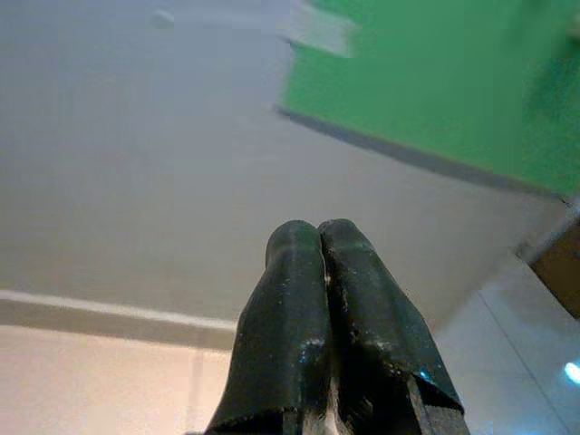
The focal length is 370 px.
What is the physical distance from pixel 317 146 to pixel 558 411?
97.4cm

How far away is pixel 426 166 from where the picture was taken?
0.585 meters

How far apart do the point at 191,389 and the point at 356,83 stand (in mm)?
702

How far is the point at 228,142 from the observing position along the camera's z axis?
1.829 ft

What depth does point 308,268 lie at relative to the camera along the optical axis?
69mm

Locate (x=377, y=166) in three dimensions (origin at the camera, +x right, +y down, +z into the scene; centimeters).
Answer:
(13.8, -7.5, 58.3)

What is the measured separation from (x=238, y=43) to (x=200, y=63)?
0.058 metres

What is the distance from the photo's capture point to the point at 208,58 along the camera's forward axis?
1.580 feet

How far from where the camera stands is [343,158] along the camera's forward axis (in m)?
0.573

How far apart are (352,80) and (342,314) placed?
485 mm

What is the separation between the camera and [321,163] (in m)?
0.580

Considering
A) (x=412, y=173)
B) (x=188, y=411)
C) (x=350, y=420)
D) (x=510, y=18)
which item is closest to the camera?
(x=350, y=420)

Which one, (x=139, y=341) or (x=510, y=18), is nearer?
(x=510, y=18)

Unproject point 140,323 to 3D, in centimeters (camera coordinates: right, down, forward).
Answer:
(-33.9, 25.1, 83.1)

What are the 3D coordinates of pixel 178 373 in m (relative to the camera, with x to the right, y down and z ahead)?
(-0.247, 0.355, 0.812)

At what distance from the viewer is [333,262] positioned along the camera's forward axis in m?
0.074

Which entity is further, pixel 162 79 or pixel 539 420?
pixel 539 420

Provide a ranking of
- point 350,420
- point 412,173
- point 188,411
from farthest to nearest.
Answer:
point 188,411, point 412,173, point 350,420

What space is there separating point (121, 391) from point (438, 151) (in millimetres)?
769

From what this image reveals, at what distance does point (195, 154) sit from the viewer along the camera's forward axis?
57.2 cm

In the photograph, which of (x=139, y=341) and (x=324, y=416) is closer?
(x=324, y=416)

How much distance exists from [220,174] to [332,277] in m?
0.543

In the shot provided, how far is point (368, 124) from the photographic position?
53.9cm
